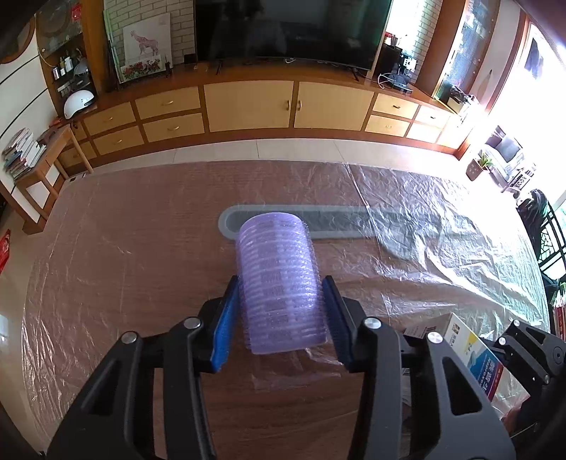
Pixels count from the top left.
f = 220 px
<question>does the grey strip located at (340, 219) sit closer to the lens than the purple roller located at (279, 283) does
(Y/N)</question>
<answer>N.</answer>
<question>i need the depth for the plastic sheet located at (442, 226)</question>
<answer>About 0.168 m.</answer>
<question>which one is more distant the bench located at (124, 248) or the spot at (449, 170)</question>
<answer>The spot at (449, 170).</answer>
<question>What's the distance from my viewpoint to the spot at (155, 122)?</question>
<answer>About 1.125 m.</answer>
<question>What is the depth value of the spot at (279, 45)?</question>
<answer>About 1.035 m.</answer>
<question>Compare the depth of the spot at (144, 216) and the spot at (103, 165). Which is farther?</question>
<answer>The spot at (103, 165).</answer>
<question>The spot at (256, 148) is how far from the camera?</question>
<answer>About 1.377 m.</answer>
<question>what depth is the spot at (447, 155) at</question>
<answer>About 1.729 m.</answer>
